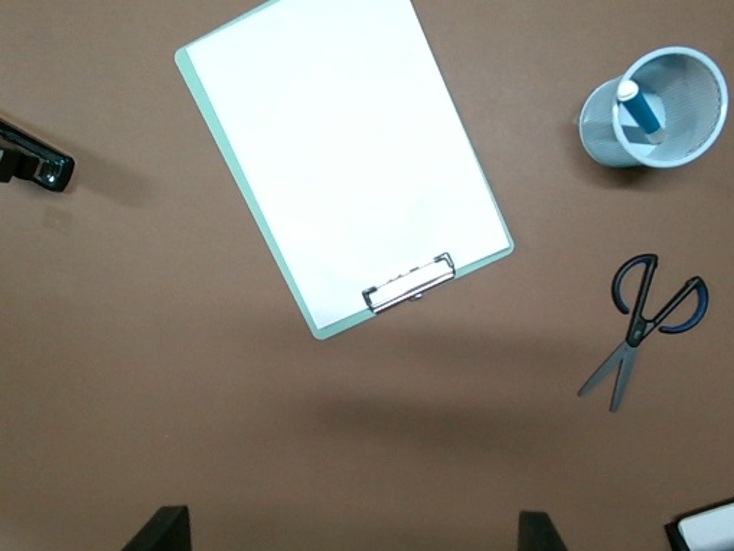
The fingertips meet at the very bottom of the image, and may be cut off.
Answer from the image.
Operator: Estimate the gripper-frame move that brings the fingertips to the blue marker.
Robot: Right: 18.9 cm, up: 19.7 cm, forward: 27.2 cm.
